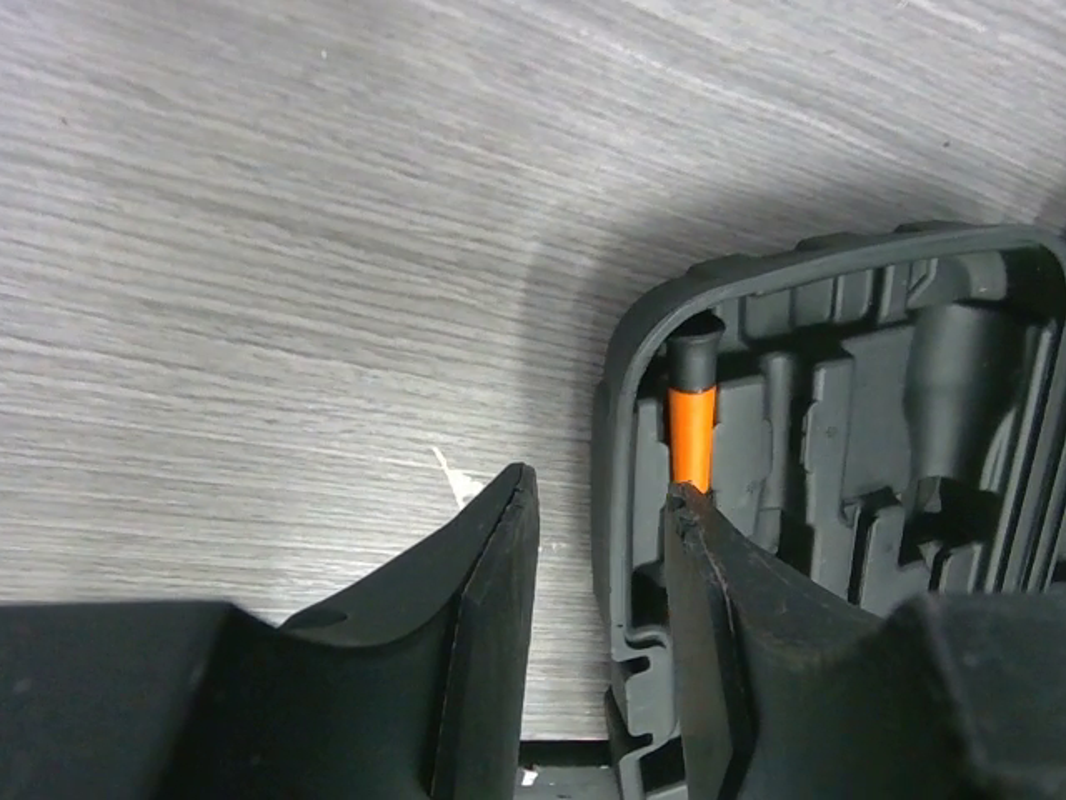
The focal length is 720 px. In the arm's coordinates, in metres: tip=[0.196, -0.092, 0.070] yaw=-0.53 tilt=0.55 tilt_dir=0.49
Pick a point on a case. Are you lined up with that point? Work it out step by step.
Case: pixel (1016, 417)
Going straight down, the gripper lands at: (535, 385)
Error right in the image ≈ 0.145 m
Error up in the image ≈ -0.017 m
Image right, in the arm's axes = (cos(yaw), sin(yaw)) = (cos(-0.53), sin(-0.53)) = (0.863, -0.506)
Image up, in the arm's axes = (-sin(yaw), cos(yaw)) = (0.506, 0.863)
Move = error right · image right + error up · image up = 0.145 · (0.863, -0.506) + (-0.017) · (0.506, 0.863) = (0.117, -0.088) m
Target = tip + move = (0.196, -0.092) + (0.117, -0.088) = (0.313, -0.180) m
Distance to move = √(0.117² + (-0.088)²) = 0.146 m
Lined up (within 0.02 m)? 0.146 ≥ 0.02, so no
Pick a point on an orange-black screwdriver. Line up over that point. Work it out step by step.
Orange-black screwdriver: pixel (693, 342)
Going straight down, the gripper lands at: (535, 385)
Error right in the image ≈ 0.032 m
Error up in the image ≈ 0.021 m
Image right, in the arm's axes = (cos(yaw), sin(yaw)) = (cos(-0.53), sin(-0.53)) = (0.863, -0.506)
Image up, in the arm's axes = (-sin(yaw), cos(yaw)) = (0.506, 0.863)
Move = error right · image right + error up · image up = 0.032 · (0.863, -0.506) + 0.021 · (0.506, 0.863) = (0.038, 0.002) m
Target = tip + move = (0.196, -0.092) + (0.038, 0.002) = (0.234, -0.090) m
Distance to move = √(0.038² + 0.002²) = 0.038 m
Already lined up (within 0.02 m)? 0.038 ≥ 0.02, so no
